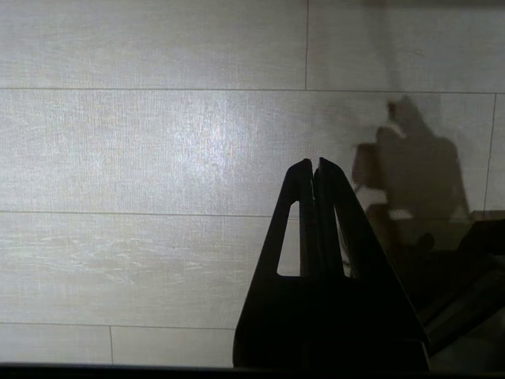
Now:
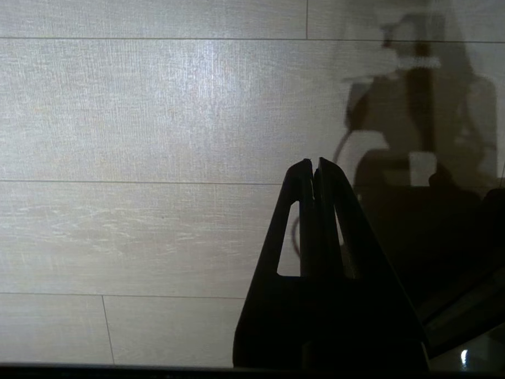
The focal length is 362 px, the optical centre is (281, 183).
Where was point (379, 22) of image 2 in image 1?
[367, 76]
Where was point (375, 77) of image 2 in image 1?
[364, 121]
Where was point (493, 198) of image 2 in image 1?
[478, 230]
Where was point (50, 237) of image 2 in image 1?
[67, 266]
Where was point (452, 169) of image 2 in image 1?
[443, 203]
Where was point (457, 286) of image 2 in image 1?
[444, 298]
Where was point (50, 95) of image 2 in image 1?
[83, 136]
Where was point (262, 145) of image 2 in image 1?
[267, 181]
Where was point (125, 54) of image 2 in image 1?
[152, 102]
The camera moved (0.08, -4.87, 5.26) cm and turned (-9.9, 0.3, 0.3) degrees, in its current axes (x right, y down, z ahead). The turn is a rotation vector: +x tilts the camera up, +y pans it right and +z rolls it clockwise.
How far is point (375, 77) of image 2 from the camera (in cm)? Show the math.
In image 1: (364, 121)
Lens distortion: small
Corrected for the turn = (364, 121) rotated by (9.9, -0.3, -0.3) degrees = (365, 54)
Parallax in y = 54 − 77 = -23 px
Pixels from centre = 54 − 183 = -129 px
Depth = (focal length × move down − pixels from centre × move ahead) ÷ parallax = (362 × (-4.87) − (-129) × 5.26) ÷ (-23) = (-1762.94 − (-678.54)) ÷ (-23) = -1084.4 ÷ (-23) = 47.1 cm
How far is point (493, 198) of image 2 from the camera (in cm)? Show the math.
In image 1: (478, 230)
Lens distortion: small
Corrected for the turn = (478, 230) rotated by (9.9, -0.3, -0.3) degrees = (474, 166)
Parallax in y = 166 − 198 = -32 px
Pixels from centre = 166 − 183 = -17 px
Depth = (focal length × move down − pixels from centre × move ahead) ÷ parallax = (362 × (-4.87) − (-17) × 5.26) ÷ (-32) = (-1762.94 − (-89.42)) ÷ (-32) = -1673.52 ÷ (-32) = 52.3 cm
